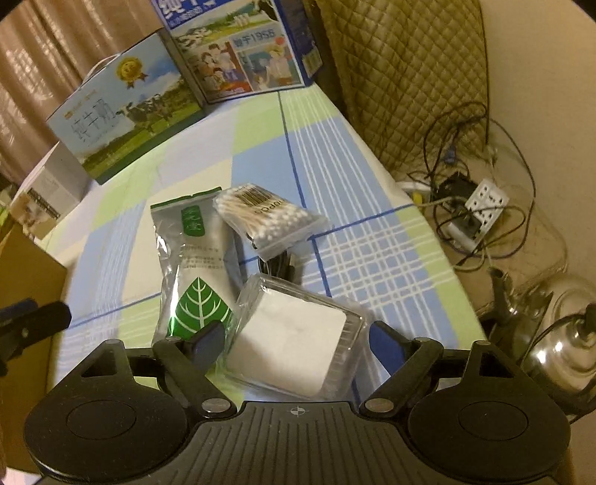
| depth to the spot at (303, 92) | 38.6 cm |
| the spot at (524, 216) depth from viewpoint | 48.4 cm |
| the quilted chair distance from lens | 46.6 cm |
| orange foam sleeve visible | N |
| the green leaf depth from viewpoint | 18.5 cm |
